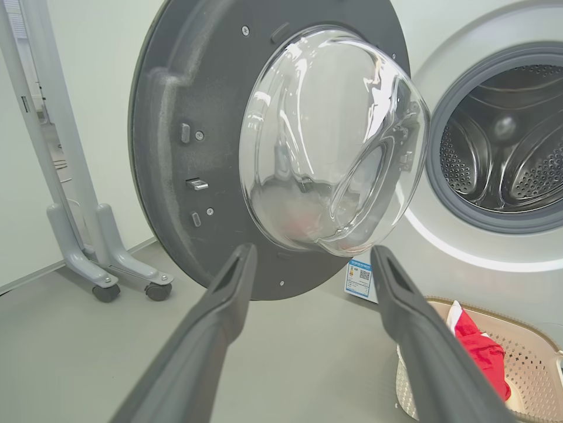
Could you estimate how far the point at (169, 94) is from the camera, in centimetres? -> Approximately 22.6 centimetres.
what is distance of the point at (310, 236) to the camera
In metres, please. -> Approximately 0.333 metres.
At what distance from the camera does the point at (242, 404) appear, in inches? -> Approximately 21.1 inches.
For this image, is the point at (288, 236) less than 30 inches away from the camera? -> Yes.
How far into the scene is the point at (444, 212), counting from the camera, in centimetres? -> Approximately 55.4 centimetres.
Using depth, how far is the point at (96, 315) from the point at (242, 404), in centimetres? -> Approximately 43.6 centimetres.
